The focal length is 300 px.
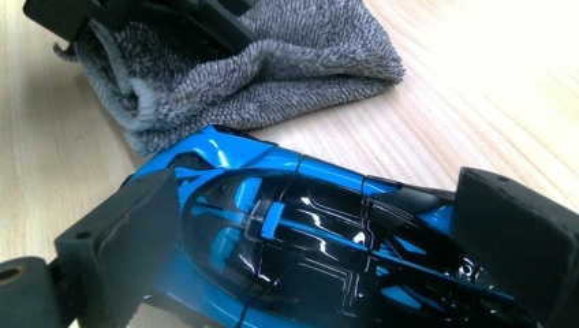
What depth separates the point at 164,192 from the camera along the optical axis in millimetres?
72

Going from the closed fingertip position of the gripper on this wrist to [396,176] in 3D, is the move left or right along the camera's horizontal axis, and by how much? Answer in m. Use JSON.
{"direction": "right", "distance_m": 0.040}

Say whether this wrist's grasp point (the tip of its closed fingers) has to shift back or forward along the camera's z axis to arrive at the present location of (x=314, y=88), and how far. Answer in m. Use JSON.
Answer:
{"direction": "forward", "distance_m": 0.035}

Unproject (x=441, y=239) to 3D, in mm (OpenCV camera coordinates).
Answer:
(42, 21, 81)

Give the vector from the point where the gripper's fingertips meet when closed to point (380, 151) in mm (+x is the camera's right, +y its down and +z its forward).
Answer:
(34, -13, 28)

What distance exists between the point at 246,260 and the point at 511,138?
0.14 m

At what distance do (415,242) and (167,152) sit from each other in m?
0.08

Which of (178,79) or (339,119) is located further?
(339,119)

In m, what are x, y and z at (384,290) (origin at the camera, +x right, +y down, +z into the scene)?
(0.024, 0.032, 0.075)

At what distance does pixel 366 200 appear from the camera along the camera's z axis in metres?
0.10

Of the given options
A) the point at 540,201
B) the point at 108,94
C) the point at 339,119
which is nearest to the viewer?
the point at 540,201

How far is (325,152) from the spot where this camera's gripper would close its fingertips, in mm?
31

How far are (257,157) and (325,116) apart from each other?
2.36 inches

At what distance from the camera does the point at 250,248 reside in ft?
0.27

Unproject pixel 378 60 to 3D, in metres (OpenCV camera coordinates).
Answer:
(0.043, -0.049, 0.140)

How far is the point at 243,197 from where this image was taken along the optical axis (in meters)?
0.09

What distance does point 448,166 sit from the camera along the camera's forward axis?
13.7 centimetres

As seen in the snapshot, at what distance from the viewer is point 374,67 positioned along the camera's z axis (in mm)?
142

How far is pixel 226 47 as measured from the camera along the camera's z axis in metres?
0.13

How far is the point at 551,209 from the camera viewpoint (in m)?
0.06

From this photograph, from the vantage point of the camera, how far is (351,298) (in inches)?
2.94

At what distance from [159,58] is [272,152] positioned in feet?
0.22

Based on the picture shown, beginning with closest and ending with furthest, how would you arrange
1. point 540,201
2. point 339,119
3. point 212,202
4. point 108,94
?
point 540,201, point 212,202, point 108,94, point 339,119

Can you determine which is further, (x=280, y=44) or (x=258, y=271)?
(x=280, y=44)

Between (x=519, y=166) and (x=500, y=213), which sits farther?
(x=519, y=166)

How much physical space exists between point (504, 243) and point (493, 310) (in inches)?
0.74

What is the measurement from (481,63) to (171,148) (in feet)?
0.58
